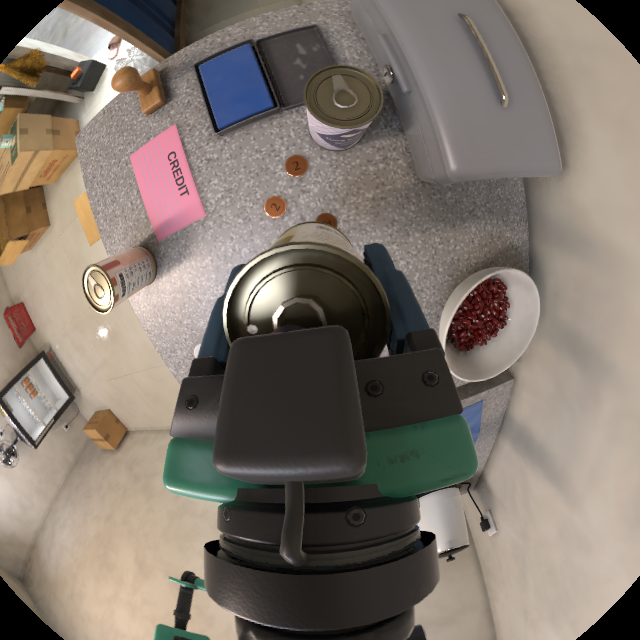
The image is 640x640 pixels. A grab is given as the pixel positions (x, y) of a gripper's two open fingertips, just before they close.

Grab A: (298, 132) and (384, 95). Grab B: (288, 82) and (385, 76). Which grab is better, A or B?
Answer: A

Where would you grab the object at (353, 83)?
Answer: [[292, 101], [386, 121]]

